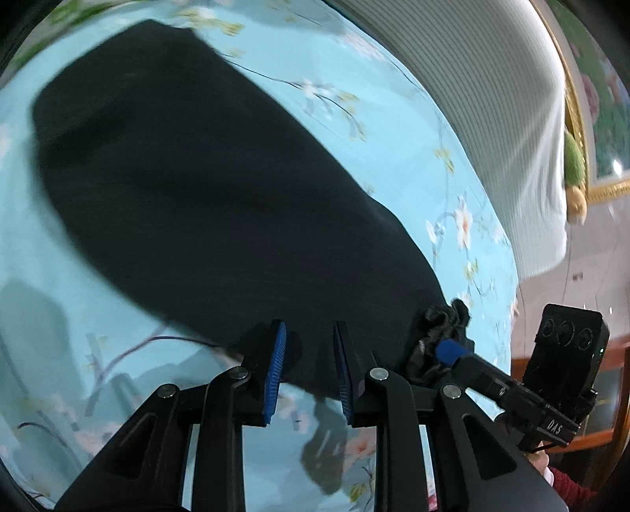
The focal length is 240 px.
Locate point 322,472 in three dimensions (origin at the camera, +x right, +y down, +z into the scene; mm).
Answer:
(10, 175, 150)

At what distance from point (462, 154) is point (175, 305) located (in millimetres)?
568

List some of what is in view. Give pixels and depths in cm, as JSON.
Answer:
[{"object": "floral bed sheet", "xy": [393, 117], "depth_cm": 29.9}]

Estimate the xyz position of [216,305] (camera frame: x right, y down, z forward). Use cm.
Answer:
(-5.2, 2.2, 12.6)

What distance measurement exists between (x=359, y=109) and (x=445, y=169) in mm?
222

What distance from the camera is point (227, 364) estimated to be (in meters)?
0.126

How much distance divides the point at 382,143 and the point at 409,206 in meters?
0.092

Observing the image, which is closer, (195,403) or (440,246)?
(195,403)

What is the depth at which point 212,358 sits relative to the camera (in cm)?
12.2

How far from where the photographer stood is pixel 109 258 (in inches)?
3.72

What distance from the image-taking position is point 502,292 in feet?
1.849

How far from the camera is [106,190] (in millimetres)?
94

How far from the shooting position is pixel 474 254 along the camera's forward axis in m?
0.461

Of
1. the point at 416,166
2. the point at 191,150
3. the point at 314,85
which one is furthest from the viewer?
the point at 416,166

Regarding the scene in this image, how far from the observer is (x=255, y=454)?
122 millimetres

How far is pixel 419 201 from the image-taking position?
32.5 cm

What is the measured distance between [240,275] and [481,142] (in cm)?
57.0

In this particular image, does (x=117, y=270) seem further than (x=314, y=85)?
No
